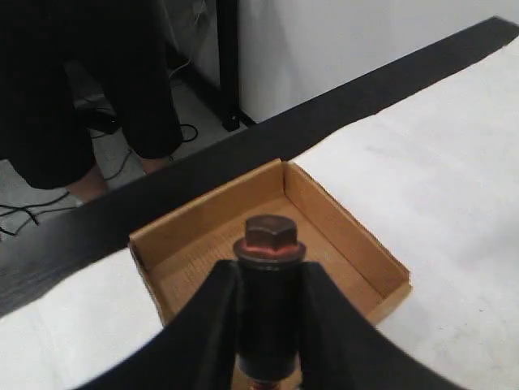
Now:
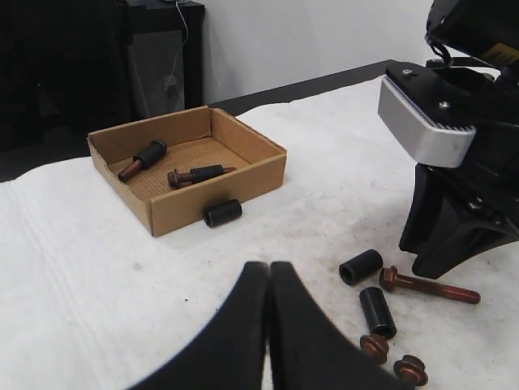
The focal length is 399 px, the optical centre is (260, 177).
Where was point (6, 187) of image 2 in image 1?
[32, 312]
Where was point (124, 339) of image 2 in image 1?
out of view
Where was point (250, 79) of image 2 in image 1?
[300, 18]
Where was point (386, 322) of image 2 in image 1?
out of view
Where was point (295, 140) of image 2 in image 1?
[397, 198]
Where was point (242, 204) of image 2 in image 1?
hidden
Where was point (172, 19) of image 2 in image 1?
out of view
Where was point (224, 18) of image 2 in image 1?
out of view
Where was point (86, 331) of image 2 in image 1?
out of view
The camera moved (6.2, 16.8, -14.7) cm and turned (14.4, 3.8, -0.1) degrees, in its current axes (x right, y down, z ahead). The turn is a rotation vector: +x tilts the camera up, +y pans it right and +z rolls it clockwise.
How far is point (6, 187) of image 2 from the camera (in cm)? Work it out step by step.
Match in image 1: (32, 312)
Lens distortion: small
With the camera's turn undone = (32, 312) rotated by (-14.4, -3.8, 0.1) degrees = (-39, 446)
Shift in y = 446 − 187 = 259 px
Pixels from centre = 446 − 177 = 269 px
Depth = (focal length × move down − pixels from centre × move ahead) / shift = (399 × 16.8 − 269 × (-14.7)) / 259 = (6703.2 − (-3954.3)) / 259 = 10657.5 / 259 = 41.1 cm
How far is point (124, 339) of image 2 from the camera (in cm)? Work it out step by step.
Match in image 1: out of view, so can't triangulate
Estimated depth ≈ 27.1 cm
